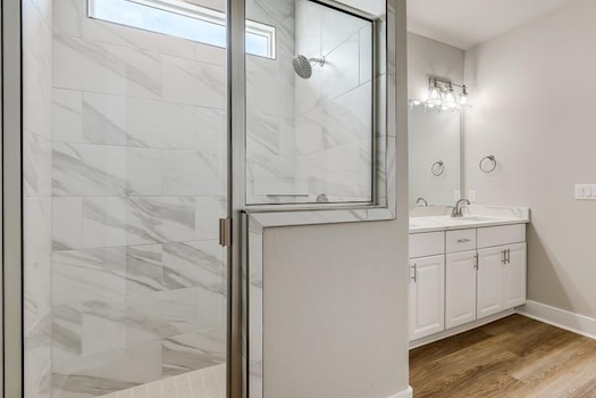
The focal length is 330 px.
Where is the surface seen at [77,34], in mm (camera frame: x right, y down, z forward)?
(-1140, -855, 1761)

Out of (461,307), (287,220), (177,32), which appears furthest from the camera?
(461,307)

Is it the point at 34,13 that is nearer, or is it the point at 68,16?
the point at 34,13

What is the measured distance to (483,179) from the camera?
3.08m

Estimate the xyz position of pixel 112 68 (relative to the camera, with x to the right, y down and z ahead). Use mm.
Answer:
(-1007, -712, 1845)

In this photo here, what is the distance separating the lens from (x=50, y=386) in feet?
5.69

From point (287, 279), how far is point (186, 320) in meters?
1.07

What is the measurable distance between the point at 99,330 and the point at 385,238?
1593 millimetres

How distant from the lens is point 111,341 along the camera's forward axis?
1.87 metres

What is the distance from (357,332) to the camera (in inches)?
57.1

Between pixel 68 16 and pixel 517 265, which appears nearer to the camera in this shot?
pixel 68 16

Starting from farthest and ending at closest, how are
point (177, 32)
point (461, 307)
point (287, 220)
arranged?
point (461, 307), point (177, 32), point (287, 220)

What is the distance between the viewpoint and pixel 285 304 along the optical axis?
1.29 m

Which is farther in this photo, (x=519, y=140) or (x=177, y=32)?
(x=519, y=140)

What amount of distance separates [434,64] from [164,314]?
3036 millimetres

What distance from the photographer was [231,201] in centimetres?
122

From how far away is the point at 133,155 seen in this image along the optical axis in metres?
1.91

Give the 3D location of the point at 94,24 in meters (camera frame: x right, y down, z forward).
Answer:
(-1.08, -0.93, 1.80)

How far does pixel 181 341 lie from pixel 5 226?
1.20m

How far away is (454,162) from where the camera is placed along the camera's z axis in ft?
10.4

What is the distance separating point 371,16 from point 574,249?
2396 mm

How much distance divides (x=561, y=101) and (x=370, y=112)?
2.04 m

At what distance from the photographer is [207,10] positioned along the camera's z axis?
6.84 ft
